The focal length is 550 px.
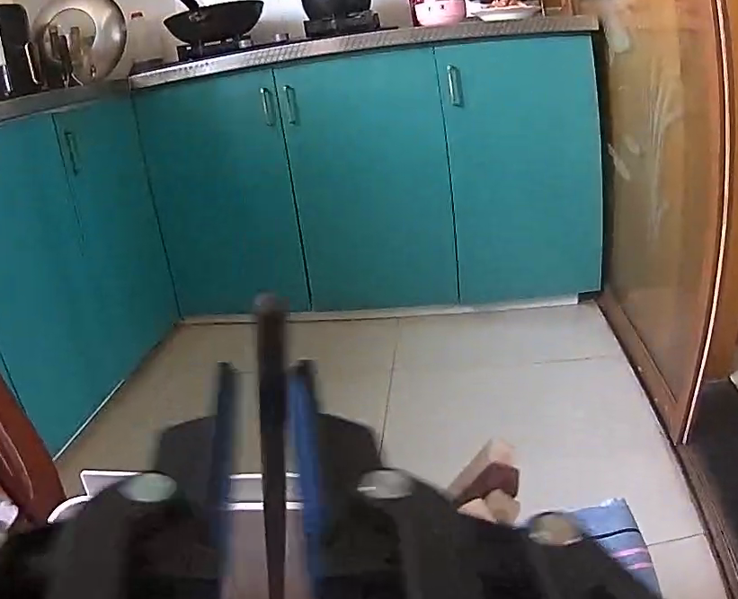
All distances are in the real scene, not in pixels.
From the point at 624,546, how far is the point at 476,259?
1.22m

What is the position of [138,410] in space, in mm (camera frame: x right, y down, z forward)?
(-557, 287, 1269)

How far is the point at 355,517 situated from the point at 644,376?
1.27 meters

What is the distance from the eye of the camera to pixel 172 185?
1.49 m

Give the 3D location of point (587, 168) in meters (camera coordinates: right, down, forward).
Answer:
(0.589, -0.327, 1.361)

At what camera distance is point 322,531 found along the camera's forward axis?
7.4cm

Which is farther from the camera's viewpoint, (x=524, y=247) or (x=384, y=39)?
(x=524, y=247)

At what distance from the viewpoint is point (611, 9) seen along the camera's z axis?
3.663 ft

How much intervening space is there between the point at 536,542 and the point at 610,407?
3.950 ft

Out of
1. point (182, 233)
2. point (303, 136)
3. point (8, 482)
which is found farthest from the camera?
point (182, 233)

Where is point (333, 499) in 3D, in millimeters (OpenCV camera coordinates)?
(-4, 30, 79)

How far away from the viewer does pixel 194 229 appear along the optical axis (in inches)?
60.73

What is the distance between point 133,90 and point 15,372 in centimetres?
86.5

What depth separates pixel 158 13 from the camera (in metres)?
1.65

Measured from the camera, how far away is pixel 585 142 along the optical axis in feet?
4.37

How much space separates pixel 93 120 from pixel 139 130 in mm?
224

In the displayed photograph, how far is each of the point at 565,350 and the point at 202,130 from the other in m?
1.13

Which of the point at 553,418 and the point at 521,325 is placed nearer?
the point at 553,418

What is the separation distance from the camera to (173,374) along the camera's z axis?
1.42 meters

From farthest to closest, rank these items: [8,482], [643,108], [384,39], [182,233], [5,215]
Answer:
[182,233] → [384,39] → [643,108] → [5,215] → [8,482]

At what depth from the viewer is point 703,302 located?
0.86m

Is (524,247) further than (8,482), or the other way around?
(524,247)

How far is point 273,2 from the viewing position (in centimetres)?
159.2
